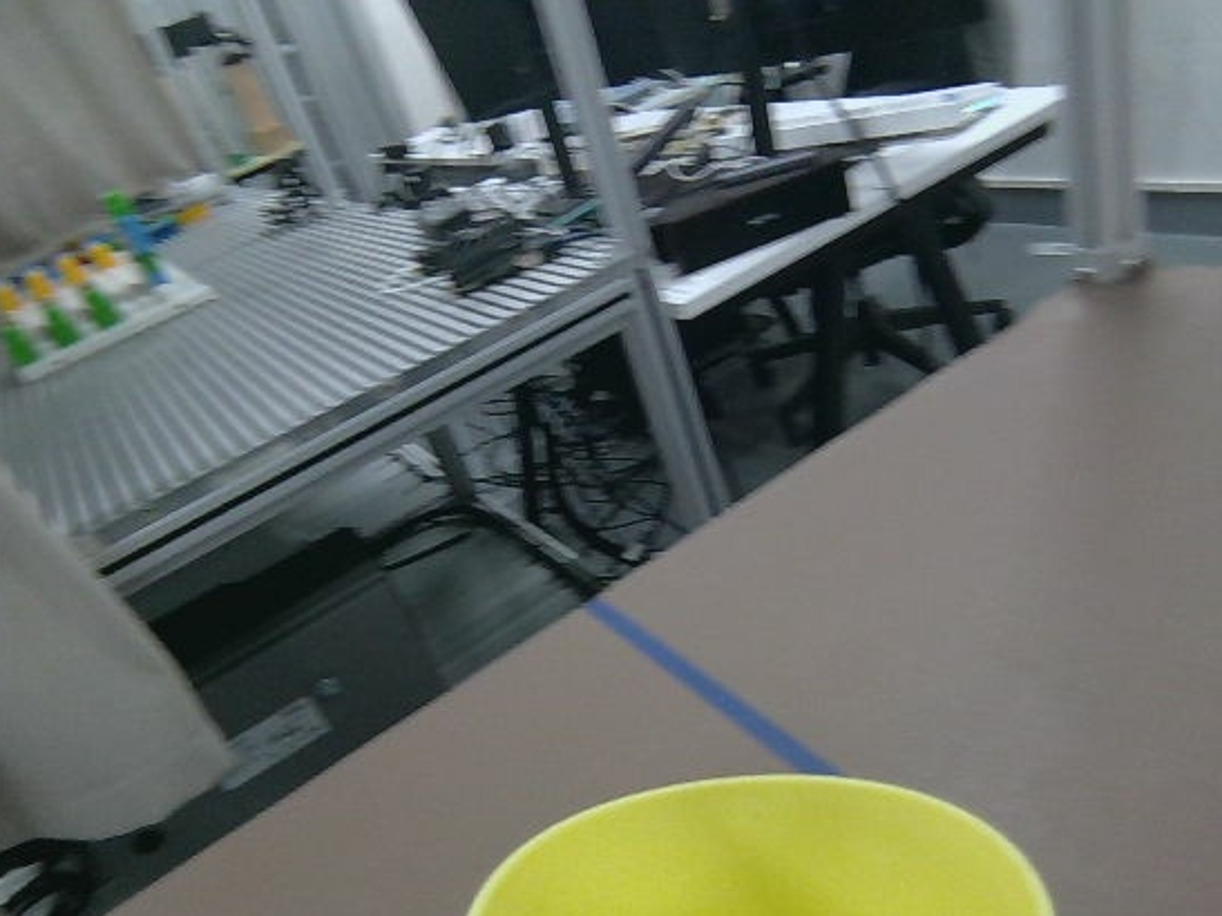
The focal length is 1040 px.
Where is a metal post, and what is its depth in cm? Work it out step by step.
Position in the image: (1104, 199)
Edges: (1073, 141), (1131, 136)
Apparent size = √((1131 - 1073)² + (141 - 136)²) = 58 px
Physical size ≈ 3.4 cm
Depth = focal length × physical size / apparent size = 1040 × 3.4 / 58 = 61.0 cm
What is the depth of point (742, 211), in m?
1.158
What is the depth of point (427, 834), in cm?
41.6
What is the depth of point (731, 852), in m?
0.160
